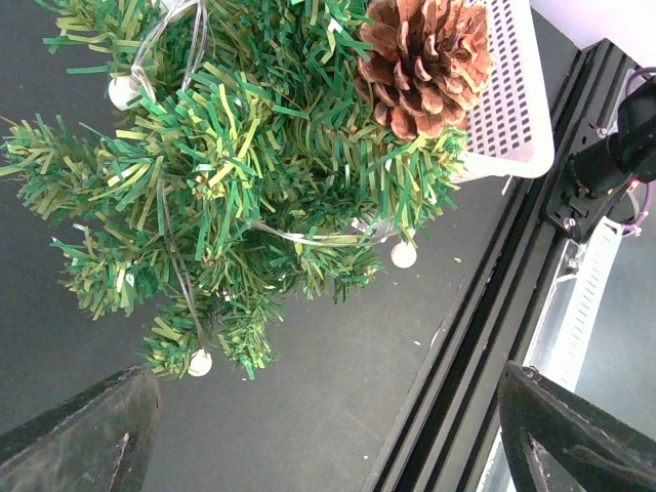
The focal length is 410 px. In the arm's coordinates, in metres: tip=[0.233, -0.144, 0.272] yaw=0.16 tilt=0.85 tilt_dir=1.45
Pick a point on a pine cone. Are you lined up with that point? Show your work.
Pine cone: pixel (428, 69)
Going straight down, the gripper lands at: (237, 394)
Offset right in the picture ≈ 0.022 m
Offset up in the picture ≈ 0.086 m
Picture right, in the arm's axes = (cos(yaw), sin(yaw)) = (cos(0.16), sin(0.16)) = (0.987, 0.159)
Picture up, in the arm's axes = (-sin(yaw), cos(yaw)) = (-0.159, 0.987)
Move = offset right * picture right + offset up * picture up = 0.022 * (0.987, 0.159) + 0.086 * (-0.159, 0.987) = (0.008, 0.088) m
New position = tip + move = (0.233, -0.144) + (0.008, 0.088) = (0.241, -0.056) m
Distance to move = sqrt(0.008^2 + 0.088^2) = 0.088 m
Lined up (within 0.02 m)? 0.088 >= 0.02, so no
